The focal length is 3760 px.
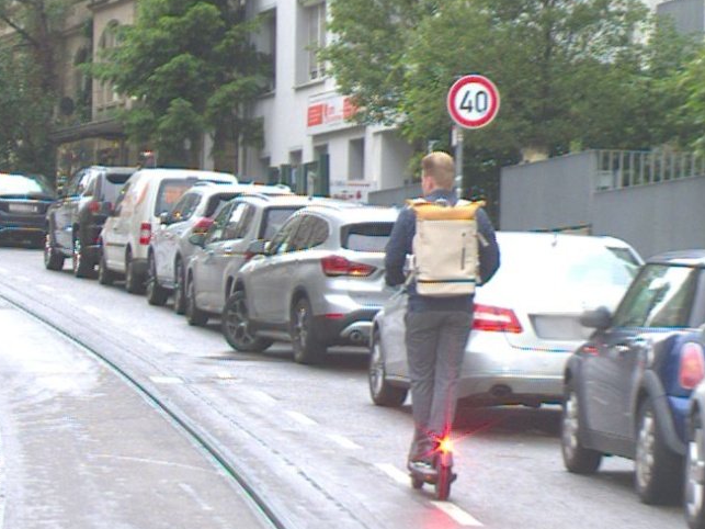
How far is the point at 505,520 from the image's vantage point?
19317 millimetres

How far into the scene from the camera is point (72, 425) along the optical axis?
26994 mm

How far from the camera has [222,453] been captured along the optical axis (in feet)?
78.8

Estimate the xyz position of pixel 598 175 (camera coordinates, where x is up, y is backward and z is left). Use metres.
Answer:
(1.05, -44.51, -2.90)

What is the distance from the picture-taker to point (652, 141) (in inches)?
1958

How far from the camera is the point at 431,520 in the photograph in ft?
62.4

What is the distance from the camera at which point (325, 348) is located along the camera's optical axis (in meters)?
37.8

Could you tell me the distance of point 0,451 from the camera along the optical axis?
942 inches

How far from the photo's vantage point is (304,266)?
3888cm

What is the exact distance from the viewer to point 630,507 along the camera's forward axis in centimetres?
2067
